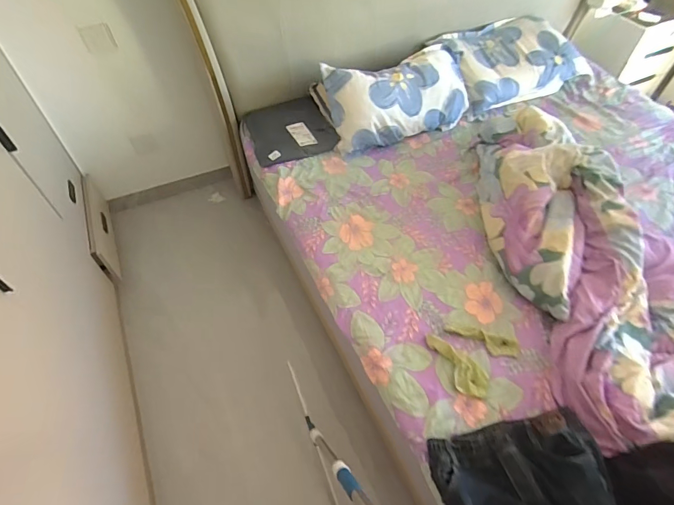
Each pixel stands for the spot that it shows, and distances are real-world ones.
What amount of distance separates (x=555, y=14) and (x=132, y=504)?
8.586ft

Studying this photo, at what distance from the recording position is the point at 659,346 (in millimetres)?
1005

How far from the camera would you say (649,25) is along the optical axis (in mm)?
2046

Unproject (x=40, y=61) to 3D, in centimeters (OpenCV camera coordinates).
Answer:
(-106.4, -68.6, 142.8)

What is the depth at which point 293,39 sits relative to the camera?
1.44 meters

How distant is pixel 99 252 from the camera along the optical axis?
1470 millimetres

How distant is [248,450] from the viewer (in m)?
1.30

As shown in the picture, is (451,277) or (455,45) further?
(455,45)

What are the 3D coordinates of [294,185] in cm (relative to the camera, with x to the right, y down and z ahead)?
(-14.9, -23.4, 139.5)

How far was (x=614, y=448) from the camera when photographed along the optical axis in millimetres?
839

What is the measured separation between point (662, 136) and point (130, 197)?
229.7cm

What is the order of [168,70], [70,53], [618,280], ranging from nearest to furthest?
[618,280] < [70,53] < [168,70]

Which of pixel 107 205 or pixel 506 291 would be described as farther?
pixel 107 205

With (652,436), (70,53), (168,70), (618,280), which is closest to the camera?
(652,436)

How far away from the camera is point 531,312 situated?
3.587 ft

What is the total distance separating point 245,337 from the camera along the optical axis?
1.74 metres

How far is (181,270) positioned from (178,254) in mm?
79

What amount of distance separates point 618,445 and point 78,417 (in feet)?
4.21

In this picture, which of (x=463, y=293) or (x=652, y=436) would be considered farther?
(x=463, y=293)

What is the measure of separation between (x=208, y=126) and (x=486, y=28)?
1339 millimetres

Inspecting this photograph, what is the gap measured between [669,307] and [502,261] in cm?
42.0

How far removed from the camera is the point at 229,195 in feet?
6.56

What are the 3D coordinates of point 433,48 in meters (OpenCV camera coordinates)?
(0.395, -0.838, 1.629)
